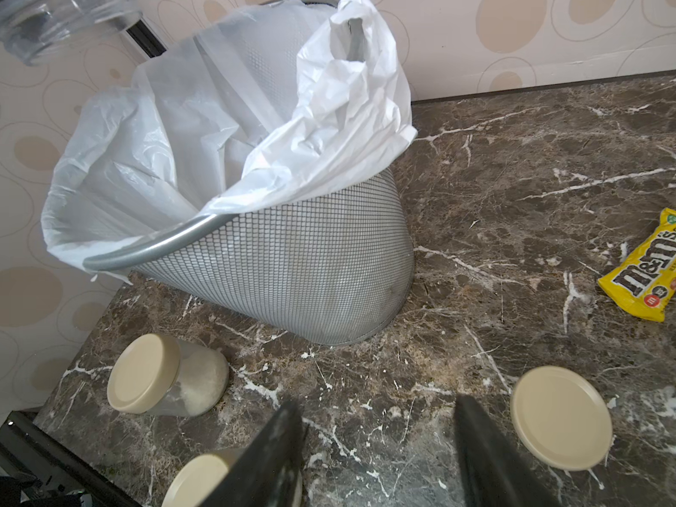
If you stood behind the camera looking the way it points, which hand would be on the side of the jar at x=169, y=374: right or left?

left

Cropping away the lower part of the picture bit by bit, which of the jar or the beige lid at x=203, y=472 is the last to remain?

the jar

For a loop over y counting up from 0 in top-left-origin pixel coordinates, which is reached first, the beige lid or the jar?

the jar

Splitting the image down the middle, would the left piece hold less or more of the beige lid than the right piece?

more

